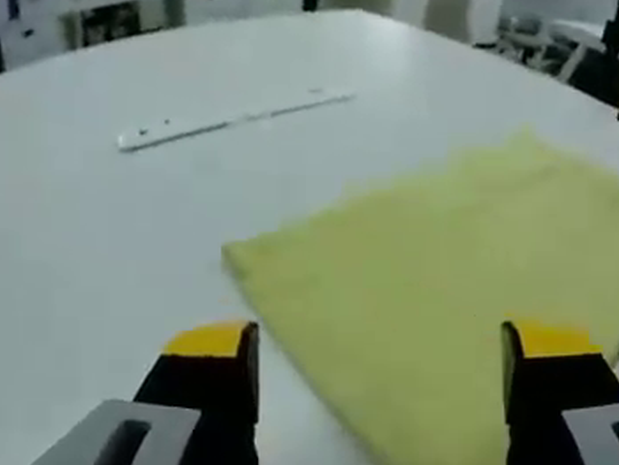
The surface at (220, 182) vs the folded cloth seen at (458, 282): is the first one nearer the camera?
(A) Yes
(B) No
B

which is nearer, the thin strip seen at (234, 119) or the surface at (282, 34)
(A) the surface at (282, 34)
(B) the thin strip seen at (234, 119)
B

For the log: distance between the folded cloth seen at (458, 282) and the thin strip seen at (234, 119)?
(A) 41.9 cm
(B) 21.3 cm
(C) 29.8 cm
C

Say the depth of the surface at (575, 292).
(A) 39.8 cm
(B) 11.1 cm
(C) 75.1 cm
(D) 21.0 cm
D

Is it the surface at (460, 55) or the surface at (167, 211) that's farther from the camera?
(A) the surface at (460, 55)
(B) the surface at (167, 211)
A

